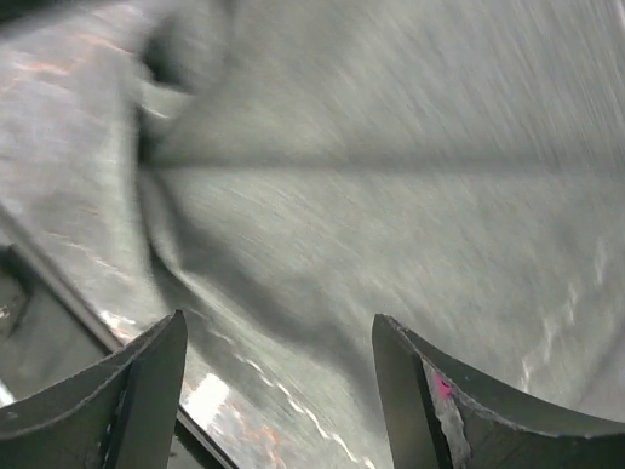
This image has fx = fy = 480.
Operator: Can you measure the surface at (164, 287) to the surface at (179, 241)? Tell me briefly.
Robot: They're about 3.8 centimetres apart.
Operator: Estimate the real-world distance between the surface at (363, 141) and the surface at (189, 118). Tell me briefly.
Robot: Looks like 12.4 centimetres.
Operator: Which of the two, the surface at (87, 169) or the surface at (363, 141), is further from the camera? Tell me briefly.
Robot: I'd go with the surface at (87, 169).
Operator: Which is farther out, the surface at (314, 160) or the surface at (16, 40)? Tell me briefly.
Robot: The surface at (16, 40) is farther.
Operator: How far is the surface at (179, 241) from where the picture was taken? Tell me briefly.
Robot: Roughly 32.9 centimetres from the viewpoint.
Operator: For this image, is the surface at (189, 118) less than 40 centimetres away from the camera? Write 1 for yes and 0 for no.
Robot: 1
Operator: How far from the camera would you say the surface at (164, 287) is? Tell me briefly.
Robot: About 33.8 centimetres.
